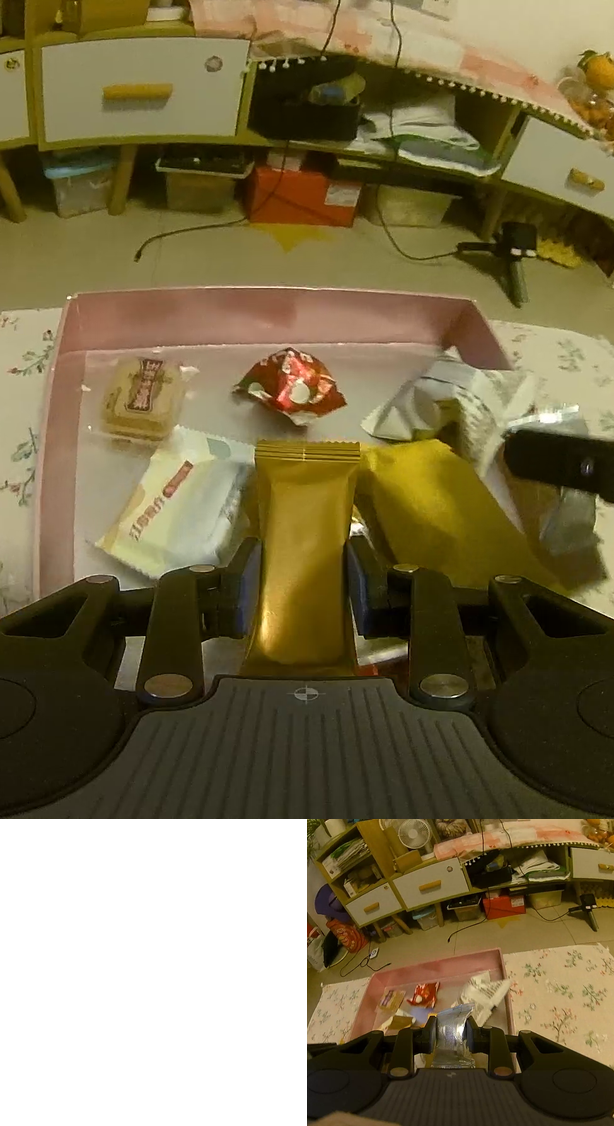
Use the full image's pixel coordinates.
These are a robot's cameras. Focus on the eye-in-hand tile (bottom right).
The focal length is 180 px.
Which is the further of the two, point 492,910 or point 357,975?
point 357,975

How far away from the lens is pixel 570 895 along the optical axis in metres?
0.898

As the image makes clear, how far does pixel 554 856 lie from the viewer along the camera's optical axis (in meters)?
0.702

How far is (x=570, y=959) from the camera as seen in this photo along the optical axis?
0.273 m

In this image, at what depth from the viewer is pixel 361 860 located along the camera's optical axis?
697 millimetres

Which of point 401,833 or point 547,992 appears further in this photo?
point 401,833

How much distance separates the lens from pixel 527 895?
0.872m

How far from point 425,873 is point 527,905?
601mm

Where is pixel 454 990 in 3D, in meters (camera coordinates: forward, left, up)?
(0.304, 0.010, -0.031)

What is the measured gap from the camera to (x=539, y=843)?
0.609 meters

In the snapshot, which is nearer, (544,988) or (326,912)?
(544,988)

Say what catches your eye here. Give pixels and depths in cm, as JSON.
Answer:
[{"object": "pink tray", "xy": [443, 966], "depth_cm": 31.2}, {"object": "white wrapper", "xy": [485, 995], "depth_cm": 21.9}]

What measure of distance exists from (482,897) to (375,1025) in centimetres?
86.1

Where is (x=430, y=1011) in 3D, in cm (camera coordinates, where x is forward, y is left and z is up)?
(28.9, 5.1, -6.6)

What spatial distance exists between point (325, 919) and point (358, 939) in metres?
0.518

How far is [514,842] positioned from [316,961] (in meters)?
1.809

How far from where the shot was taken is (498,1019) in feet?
0.807

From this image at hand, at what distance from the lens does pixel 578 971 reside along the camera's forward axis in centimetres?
25.4
